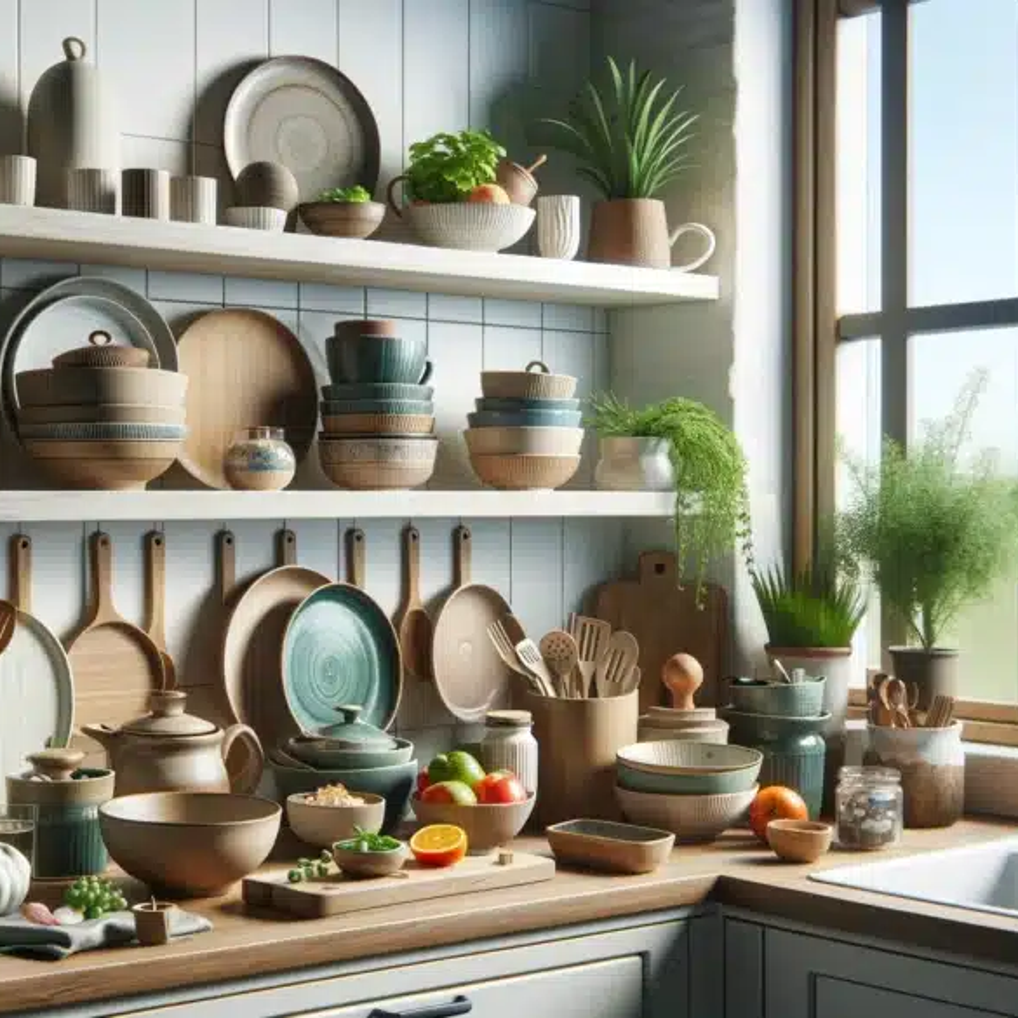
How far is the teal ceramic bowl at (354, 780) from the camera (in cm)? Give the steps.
Endpoints: (272, 783), (413, 791)
Real size ≈ 20.9 cm
Size in the image = √((413 − 272)² + (791 − 783)²) = 141 px
Focal length ≈ 1820 px
Distance from the camera = focal length × real size ÷ size in the image = 1820 × 20.9 ÷ 141 = 269.8 cm
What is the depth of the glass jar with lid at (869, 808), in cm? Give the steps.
Endpoints: (868, 765), (868, 851)
Real size ≈ 12.6 cm
Size in the image = 851 − 765 = 86 px
Distance from the camera = focal length × real size ÷ size in the image = 1820 × 12.6 ÷ 86 = 266.7 cm
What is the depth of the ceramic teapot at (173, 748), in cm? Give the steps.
Endpoints: (84, 734), (254, 731)
Real size ≈ 23.9 cm
Size in the image = √((254 − 84)² + (734 − 731)²) = 170 px
Distance from the camera = focal length × real size ÷ size in the image = 1820 × 23.9 ÷ 170 = 255.9 cm
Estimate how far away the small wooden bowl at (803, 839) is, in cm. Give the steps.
Endpoints: (765, 837), (831, 843)
Real size ≈ 9.5 cm
Size in the image = √((831 − 765)² + (843 − 837)²) = 66 px
Distance from the camera = focal length × real size ÷ size in the image = 1820 × 9.5 ÷ 66 = 262.0 cm
